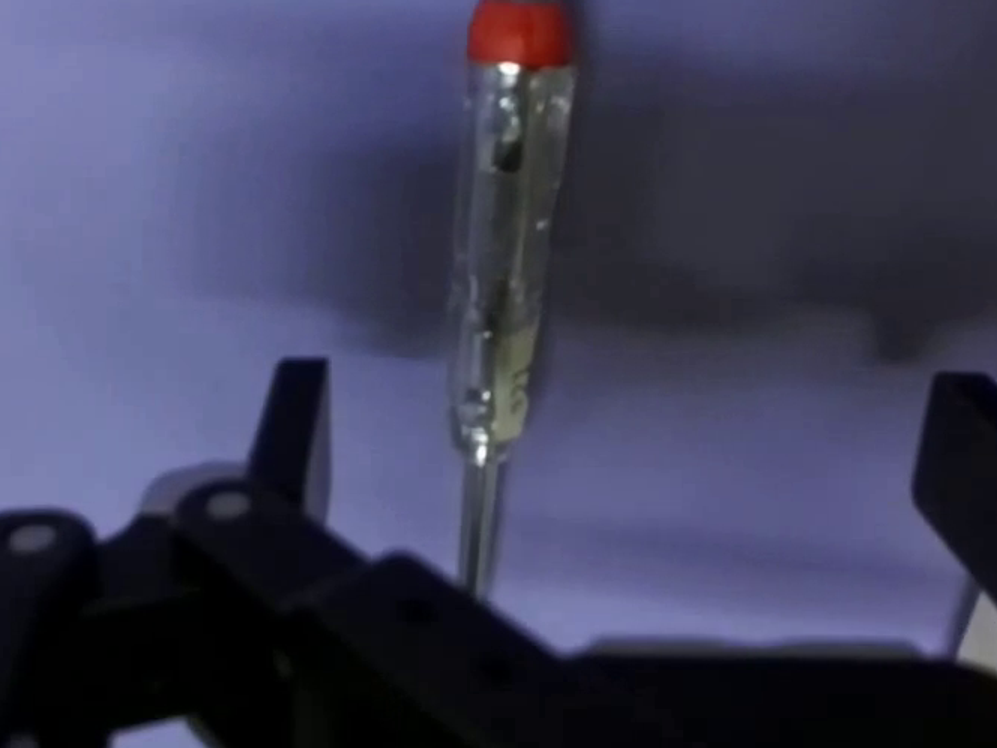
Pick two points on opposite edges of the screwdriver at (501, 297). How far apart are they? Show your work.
Actual size ≈ 1.5 cm
Edge pixels: (451, 294), (544, 301)
Size in pixels = sqrt((544 - 451)^2 + (301 - 294)^2) = 93 px
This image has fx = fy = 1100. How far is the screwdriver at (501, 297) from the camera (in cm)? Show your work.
Depth = focal length * actual size / size in pixels = 1100 * 1.5 / 93 = 17.7 cm
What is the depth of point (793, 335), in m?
0.188
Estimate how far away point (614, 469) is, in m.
0.197
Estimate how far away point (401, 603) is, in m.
0.092
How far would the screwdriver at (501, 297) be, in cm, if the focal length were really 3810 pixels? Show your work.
Depth = focal length * actual size / size in pixels = 3810 * 1.5 / 93 = 61.5 cm
